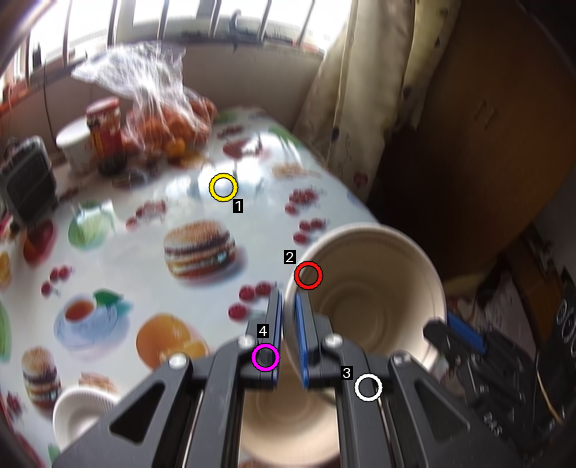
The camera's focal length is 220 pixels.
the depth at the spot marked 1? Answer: 0.343 meters.
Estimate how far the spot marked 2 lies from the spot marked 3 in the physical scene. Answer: 0.094 meters.
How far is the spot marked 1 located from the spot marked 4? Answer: 0.314 meters.
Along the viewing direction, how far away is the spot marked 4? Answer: 0.073 meters.
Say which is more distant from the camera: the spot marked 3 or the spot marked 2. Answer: The spot marked 2.
